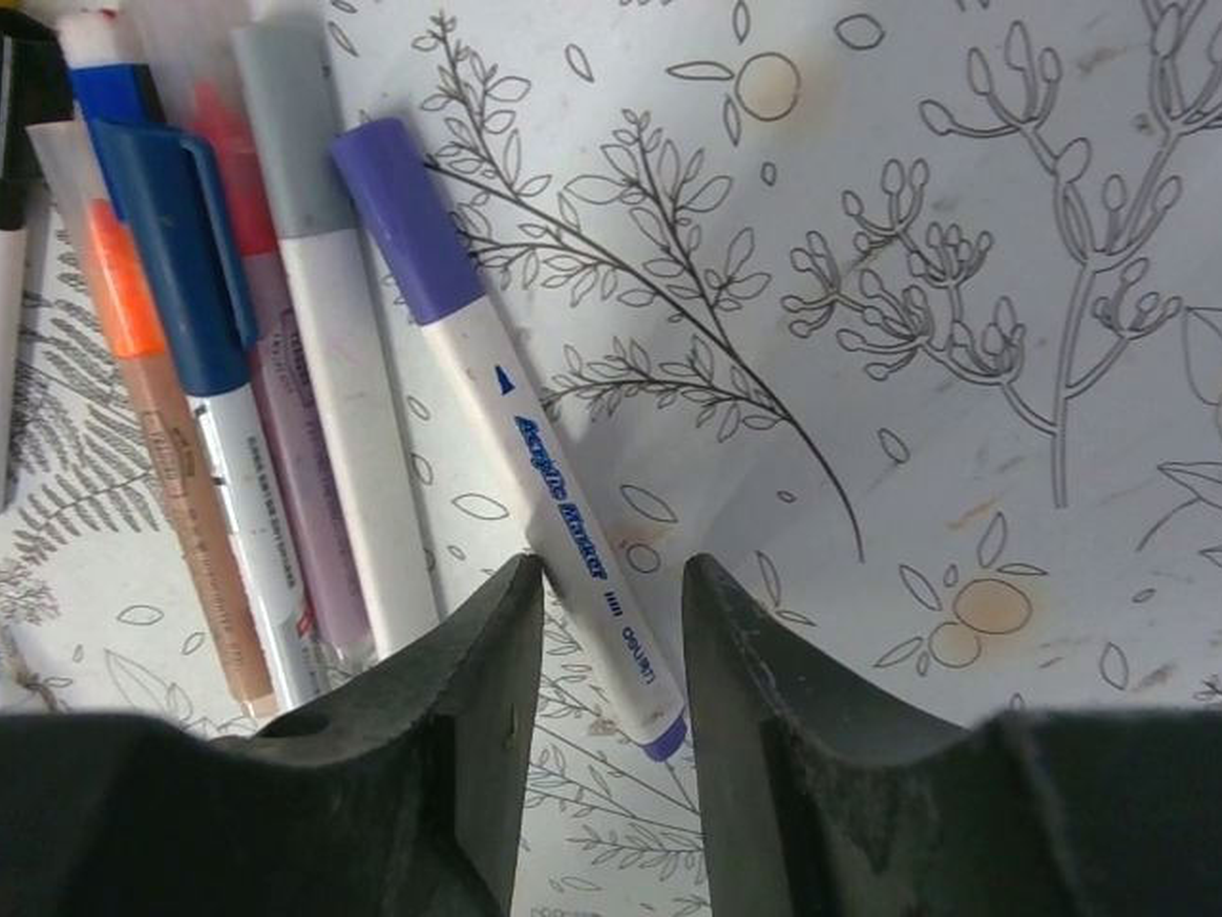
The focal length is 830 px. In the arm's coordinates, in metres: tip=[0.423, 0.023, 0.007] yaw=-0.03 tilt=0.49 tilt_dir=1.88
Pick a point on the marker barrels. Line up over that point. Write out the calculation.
Marker barrels: at (562, 505)
Going straight down, the gripper lands at: (613, 561)
Error right in the picture: about -0.008 m
Error up in the picture: about 0.012 m
Picture right, in the arm's axes = (cos(yaw), sin(yaw)) = (cos(-0.03), sin(-0.03)) = (1.000, -0.030)
Picture up, in the arm's axes = (-sin(yaw), cos(yaw)) = (0.030, 1.000)
Move = error right * picture right + error up * picture up = -0.008 * (1.000, -0.030) + 0.012 * (0.030, 1.000) = (-0.008, 0.012) m
Goal = tip + move = (0.423, 0.023) + (-0.008, 0.012) = (0.415, 0.035) m
Distance to move = sqrt((-0.008)^2 + 0.012^2) = 0.014 m
Lined up before moving (within 0.02 m)? 0.014 < 0.02, so yes
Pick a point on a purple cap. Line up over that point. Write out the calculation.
Purple cap: at (407, 218)
Going straight down, the gripper lands at: (613, 561)
Error right in the picture: about -0.031 m
Error up in the picture: about 0.061 m
Picture right, in the arm's axes = (cos(yaw), sin(yaw)) = (cos(-0.03), sin(-0.03)) = (1.000, -0.030)
Picture up, in the arm's axes = (-sin(yaw), cos(yaw)) = (0.030, 1.000)
Move = error right * picture right + error up * picture up = -0.031 * (1.000, -0.030) + 0.061 * (0.030, 1.000) = (-0.029, 0.062) m
Goal = tip + move = (0.423, 0.023) + (-0.029, 0.062) = (0.394, 0.085) m
Distance to move = sqrt((-0.029)^2 + 0.062^2) = 0.068 m
Lined up before moving (within 0.02 m)? 0.068 >= 0.02, so no
